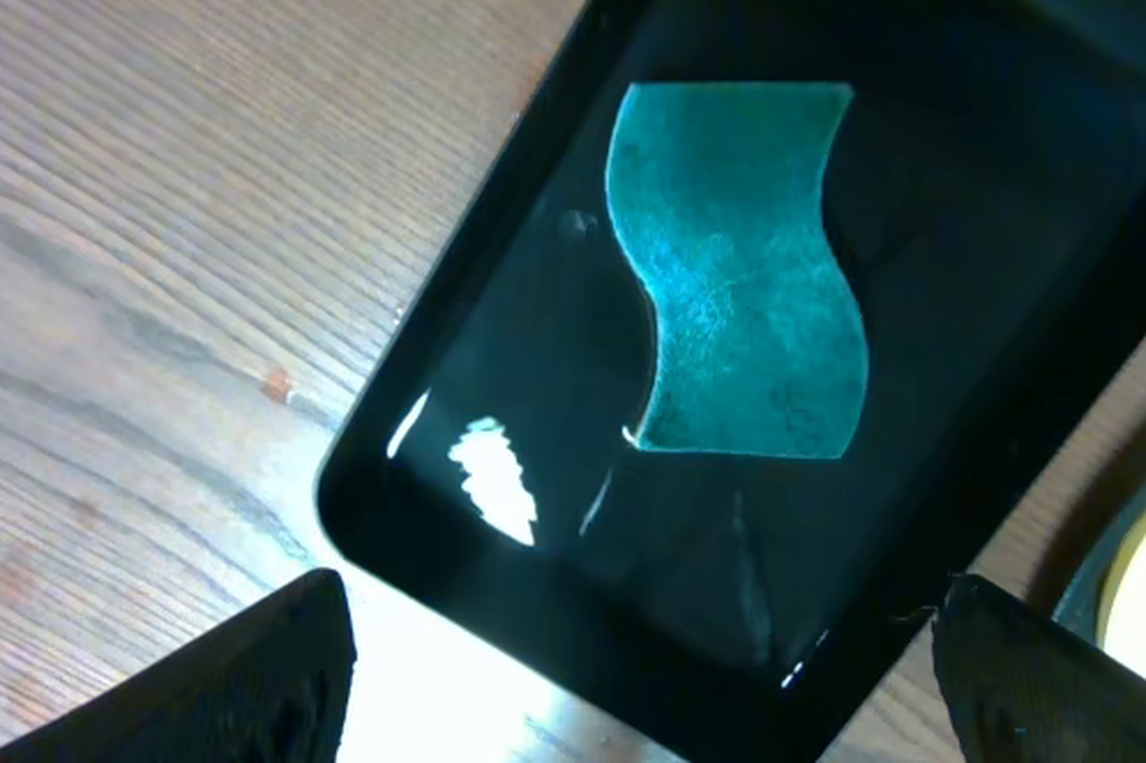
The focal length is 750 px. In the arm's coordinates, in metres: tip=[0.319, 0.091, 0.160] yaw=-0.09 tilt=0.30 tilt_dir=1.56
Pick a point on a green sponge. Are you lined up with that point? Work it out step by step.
Green sponge: at (718, 153)
Spot straight below the gripper: (651, 385)
Gap right in the image ~ 0.019 m
Gap up in the image ~ 0.071 m
Image right, in the arm's axes = (cos(yaw), sin(yaw)) = (cos(-0.09), sin(-0.09)) = (0.996, -0.090)
Image up, in the arm's axes = (-sin(yaw), cos(yaw)) = (0.090, 0.996)
Move = gap right * image right + gap up * image up = 0.019 * (0.996, -0.090) + 0.071 * (0.090, 0.996) = (0.025, 0.069) m
Target = tip + move = (0.319, 0.091) + (0.025, 0.069) = (0.344, 0.160) m
Length of the move = sqrt(0.025**2 + 0.069**2) = 0.073 m
Lined up (within 0.02 m)? 0.073 >= 0.02, so no
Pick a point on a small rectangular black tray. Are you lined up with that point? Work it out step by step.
Small rectangular black tray: at (702, 582)
Spot straight below the gripper: (651, 385)
Gap right in the image ~ 0.019 m
Gap up in the image ~ -0.081 m
Image right, in the arm's axes = (cos(yaw), sin(yaw)) = (cos(-0.09), sin(-0.09)) = (0.996, -0.090)
Image up, in the arm's axes = (-sin(yaw), cos(yaw)) = (0.090, 0.996)
Move = gap right * image right + gap up * image up = 0.019 * (0.996, -0.090) + (-0.081) * (0.090, 0.996) = (0.012, -0.082) m
Target = tip + move = (0.319, 0.091) + (0.012, -0.082) = (0.331, 0.009) m
Length of the move = sqrt(0.012**2 + (-0.082)**2) = 0.083 m
Lined up (within 0.02 m)? 0.083 >= 0.02, so no
